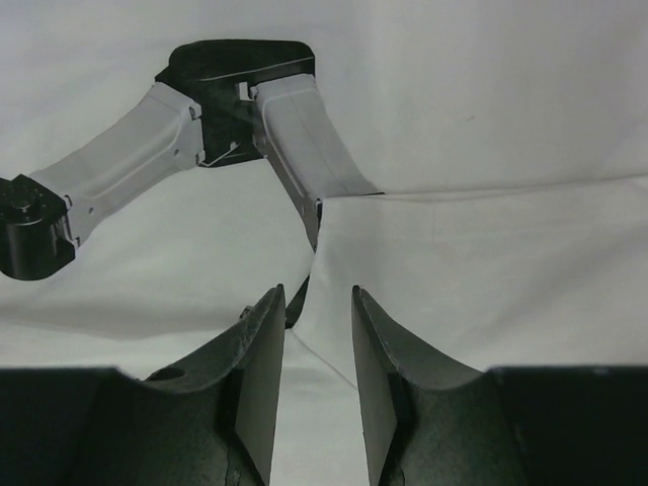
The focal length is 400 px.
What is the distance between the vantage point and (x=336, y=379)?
0.707ft

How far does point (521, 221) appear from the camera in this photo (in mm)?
193

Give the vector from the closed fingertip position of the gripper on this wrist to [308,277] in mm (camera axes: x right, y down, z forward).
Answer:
(-5, -3, 60)

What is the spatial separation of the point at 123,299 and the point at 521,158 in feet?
0.734

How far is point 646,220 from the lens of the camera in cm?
18.6

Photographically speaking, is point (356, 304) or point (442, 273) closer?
point (356, 304)

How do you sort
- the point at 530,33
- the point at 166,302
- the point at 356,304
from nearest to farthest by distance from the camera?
the point at 356,304
the point at 530,33
the point at 166,302

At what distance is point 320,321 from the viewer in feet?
0.695

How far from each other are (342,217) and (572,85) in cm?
12.3

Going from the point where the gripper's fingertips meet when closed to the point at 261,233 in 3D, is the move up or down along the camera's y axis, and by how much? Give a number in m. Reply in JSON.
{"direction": "up", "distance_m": 0.026}

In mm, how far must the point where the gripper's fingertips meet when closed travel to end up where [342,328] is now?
68

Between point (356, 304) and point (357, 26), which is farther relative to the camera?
point (357, 26)

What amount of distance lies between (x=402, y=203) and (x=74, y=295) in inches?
7.56

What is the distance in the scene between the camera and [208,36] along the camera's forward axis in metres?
0.196

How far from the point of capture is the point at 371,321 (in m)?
0.109

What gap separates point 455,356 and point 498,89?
134 millimetres

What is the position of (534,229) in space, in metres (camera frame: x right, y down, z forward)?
(0.104, -0.007, 0.193)

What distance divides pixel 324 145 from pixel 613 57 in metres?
0.137

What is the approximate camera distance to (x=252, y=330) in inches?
4.02

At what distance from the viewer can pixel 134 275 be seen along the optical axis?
220 mm

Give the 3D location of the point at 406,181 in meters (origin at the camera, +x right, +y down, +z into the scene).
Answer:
(0.042, -0.031, 0.197)

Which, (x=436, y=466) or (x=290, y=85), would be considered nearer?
(x=436, y=466)

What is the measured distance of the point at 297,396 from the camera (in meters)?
0.220

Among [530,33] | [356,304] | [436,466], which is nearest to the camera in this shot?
[436,466]

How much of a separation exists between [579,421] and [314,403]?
20.4 centimetres

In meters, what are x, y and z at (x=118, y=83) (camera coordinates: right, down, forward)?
(-0.106, -0.084, 0.205)

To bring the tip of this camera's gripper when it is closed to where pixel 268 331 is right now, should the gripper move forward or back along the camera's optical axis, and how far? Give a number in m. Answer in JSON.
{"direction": "back", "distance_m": 0.046}
